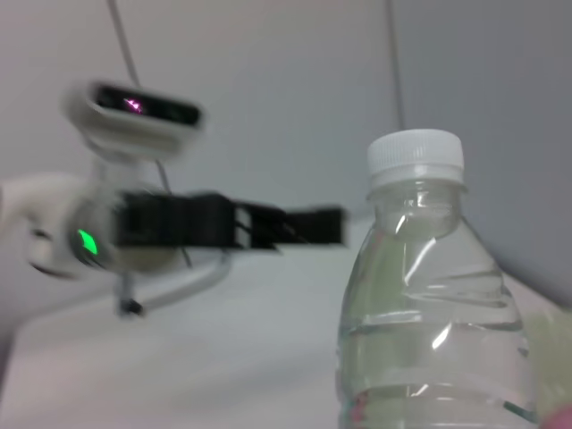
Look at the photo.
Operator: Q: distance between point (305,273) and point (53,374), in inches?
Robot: 13.6
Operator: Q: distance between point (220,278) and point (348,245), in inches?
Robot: 8.0
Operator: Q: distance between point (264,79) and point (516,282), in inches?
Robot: 17.1
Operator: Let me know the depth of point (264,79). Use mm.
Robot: 776
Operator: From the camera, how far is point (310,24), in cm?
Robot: 77.5
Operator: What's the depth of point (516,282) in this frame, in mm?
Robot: 675
